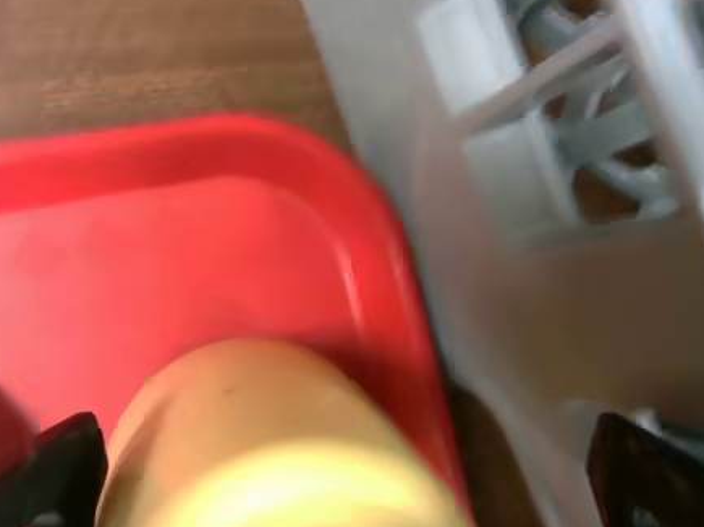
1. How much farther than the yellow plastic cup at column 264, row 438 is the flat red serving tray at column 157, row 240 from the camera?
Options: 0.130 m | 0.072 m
0.072 m
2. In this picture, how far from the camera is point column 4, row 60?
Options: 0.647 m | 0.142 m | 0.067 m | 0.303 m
0.142 m
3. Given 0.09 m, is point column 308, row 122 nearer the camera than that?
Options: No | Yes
No
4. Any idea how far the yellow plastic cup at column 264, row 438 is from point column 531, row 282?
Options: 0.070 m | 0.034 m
0.070 m
